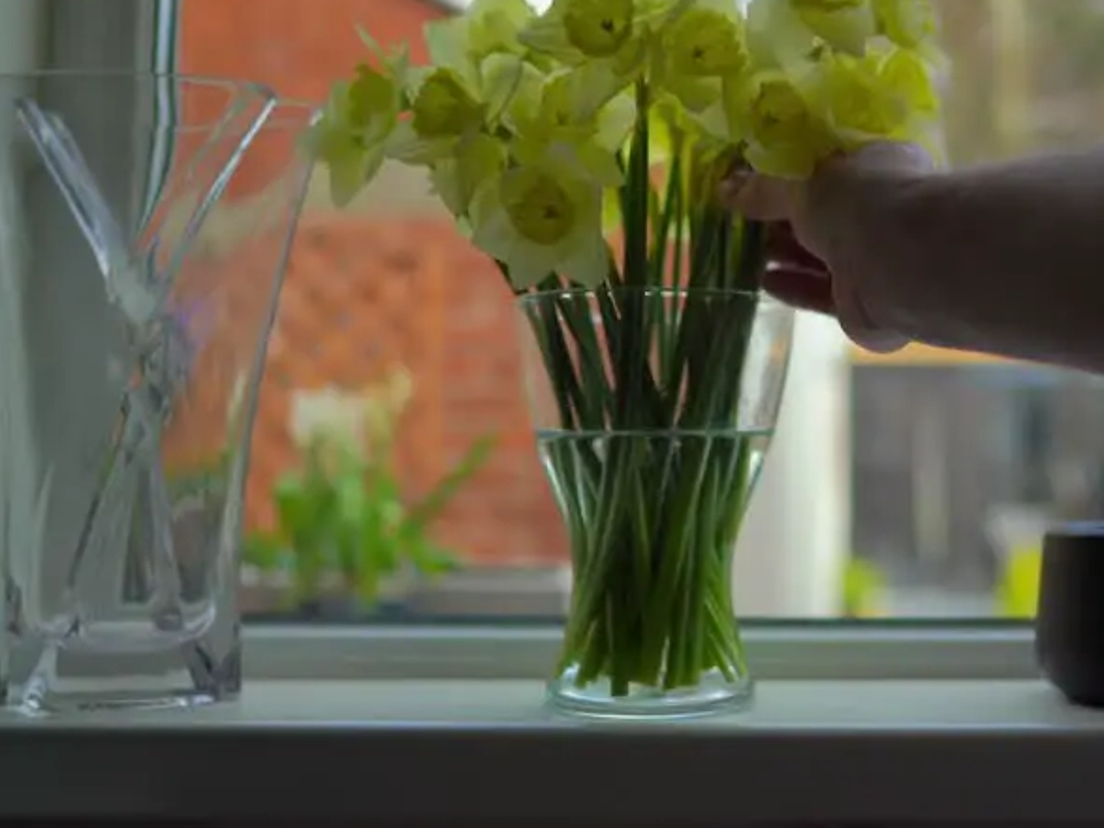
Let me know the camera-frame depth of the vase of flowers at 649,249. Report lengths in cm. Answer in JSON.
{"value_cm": 121.8}

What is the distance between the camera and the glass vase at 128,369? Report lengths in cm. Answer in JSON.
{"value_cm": 121.3}

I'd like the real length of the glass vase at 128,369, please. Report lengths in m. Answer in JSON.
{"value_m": 0.308}

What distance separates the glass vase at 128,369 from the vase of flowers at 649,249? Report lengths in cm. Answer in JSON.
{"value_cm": 26.2}

